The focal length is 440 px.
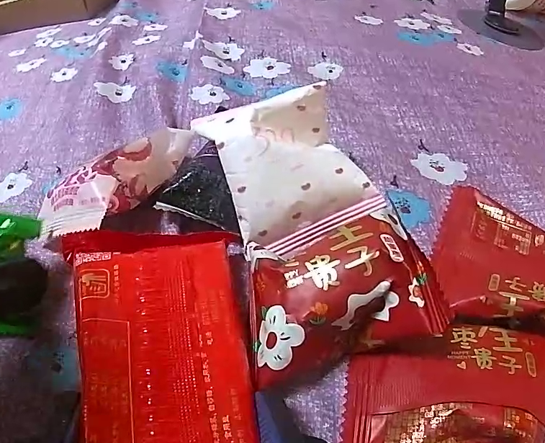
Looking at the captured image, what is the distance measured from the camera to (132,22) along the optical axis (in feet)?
1.077

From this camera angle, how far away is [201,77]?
0.824 ft

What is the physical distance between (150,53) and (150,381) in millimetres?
243

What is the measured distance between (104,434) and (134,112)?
18.2 cm

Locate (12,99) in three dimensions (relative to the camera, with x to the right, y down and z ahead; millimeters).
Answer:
(-175, -93, 265)

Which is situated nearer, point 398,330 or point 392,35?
point 398,330

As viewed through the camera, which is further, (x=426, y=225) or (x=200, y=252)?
(x=426, y=225)

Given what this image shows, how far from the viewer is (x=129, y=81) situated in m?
0.257

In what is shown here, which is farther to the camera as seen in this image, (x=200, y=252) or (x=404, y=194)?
(x=404, y=194)

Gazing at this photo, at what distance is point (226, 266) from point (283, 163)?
0.135 feet

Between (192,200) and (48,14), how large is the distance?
34.4 cm

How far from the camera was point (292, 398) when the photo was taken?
12.5 centimetres

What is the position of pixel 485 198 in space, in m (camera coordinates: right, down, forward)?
(0.081, -0.011, 0.153)

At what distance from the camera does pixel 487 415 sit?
0.102 meters

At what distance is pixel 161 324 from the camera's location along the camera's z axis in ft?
0.390

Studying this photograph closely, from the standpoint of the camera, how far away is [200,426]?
0.101 metres

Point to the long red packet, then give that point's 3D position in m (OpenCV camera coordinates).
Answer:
[168,389], at (-0.026, 0.043, 0.106)

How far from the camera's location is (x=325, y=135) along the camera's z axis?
0.554ft
